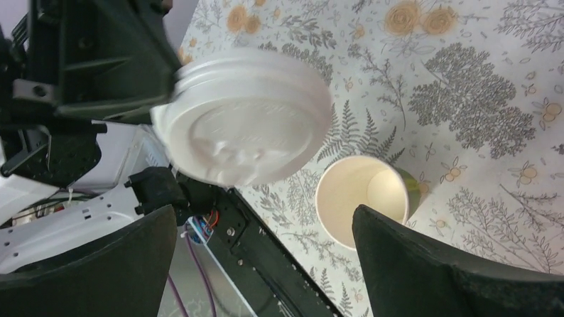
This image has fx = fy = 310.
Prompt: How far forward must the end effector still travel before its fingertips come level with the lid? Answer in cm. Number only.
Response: 2.1

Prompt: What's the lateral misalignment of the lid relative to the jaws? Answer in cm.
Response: 0.8 left

